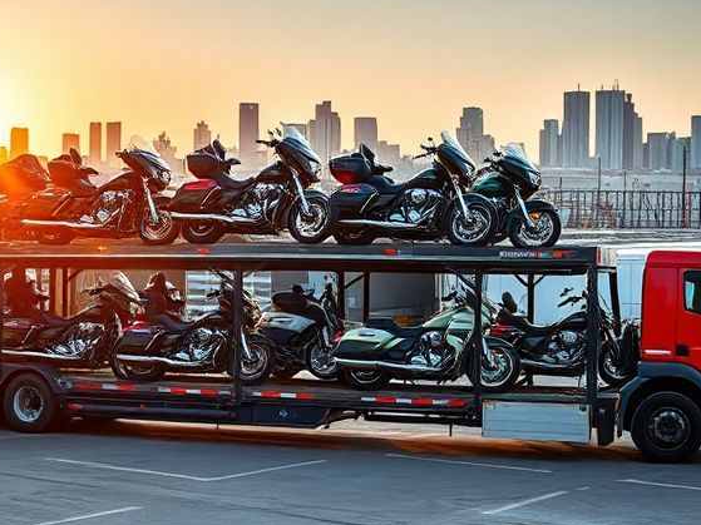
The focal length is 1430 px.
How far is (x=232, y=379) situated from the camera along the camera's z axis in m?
18.9

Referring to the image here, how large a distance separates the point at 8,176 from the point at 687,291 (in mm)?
10322

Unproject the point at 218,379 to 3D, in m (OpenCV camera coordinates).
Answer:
(-1.79, 1.59, 19.41)

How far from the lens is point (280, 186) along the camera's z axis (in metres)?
19.4

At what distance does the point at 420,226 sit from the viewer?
60.5ft

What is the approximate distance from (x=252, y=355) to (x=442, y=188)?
3.33m

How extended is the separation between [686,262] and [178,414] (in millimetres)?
6870

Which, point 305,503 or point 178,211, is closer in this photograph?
point 305,503

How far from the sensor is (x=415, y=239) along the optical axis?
737 inches

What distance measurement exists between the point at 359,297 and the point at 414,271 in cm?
996

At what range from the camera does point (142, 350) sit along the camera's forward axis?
64.4 ft

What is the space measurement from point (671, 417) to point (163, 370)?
271 inches

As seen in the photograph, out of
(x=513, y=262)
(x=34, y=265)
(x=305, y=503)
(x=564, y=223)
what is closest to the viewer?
(x=305, y=503)

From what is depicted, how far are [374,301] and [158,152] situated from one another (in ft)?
34.4

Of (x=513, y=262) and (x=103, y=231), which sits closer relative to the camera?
(x=513, y=262)

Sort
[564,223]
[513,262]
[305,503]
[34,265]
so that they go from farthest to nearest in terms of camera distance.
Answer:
[564,223] → [34,265] → [513,262] → [305,503]

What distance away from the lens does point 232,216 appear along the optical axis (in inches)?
775

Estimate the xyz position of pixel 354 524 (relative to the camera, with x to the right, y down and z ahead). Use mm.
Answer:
(34, 2348, 12802)

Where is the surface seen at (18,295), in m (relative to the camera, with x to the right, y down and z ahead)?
(-4.91, 0.48, 20.97)

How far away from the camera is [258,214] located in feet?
64.2

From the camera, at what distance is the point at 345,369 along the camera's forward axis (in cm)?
1839

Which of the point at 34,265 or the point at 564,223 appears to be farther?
the point at 564,223

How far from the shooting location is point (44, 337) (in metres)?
20.4
